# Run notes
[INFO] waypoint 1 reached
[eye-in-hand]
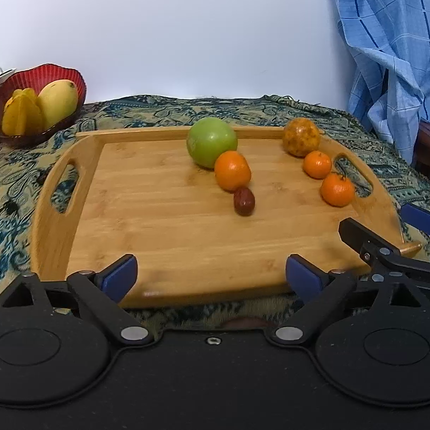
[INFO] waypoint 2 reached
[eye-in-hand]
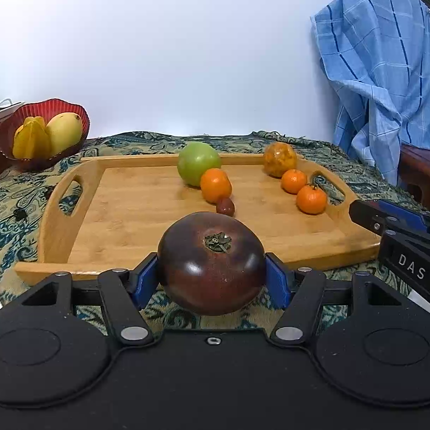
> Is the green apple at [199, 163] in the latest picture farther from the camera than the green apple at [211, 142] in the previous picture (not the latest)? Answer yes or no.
Yes.
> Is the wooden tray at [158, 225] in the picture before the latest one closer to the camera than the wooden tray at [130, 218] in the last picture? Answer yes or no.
Yes.
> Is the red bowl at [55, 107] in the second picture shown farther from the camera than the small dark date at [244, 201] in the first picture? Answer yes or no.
Yes.
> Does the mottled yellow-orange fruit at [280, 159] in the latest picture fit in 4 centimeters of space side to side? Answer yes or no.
No.
